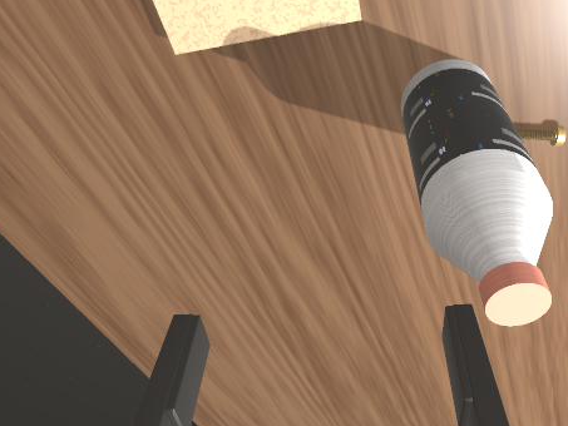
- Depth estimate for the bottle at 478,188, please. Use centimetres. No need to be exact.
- Roughly 24 centimeters
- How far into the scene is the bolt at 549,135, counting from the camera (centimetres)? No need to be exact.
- Roughly 36 centimeters
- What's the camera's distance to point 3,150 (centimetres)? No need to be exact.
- Roughly 43 centimeters
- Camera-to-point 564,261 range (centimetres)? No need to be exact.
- Roughly 46 centimeters
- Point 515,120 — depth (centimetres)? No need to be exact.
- Roughly 37 centimeters
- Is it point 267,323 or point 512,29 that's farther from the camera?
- Point 267,323
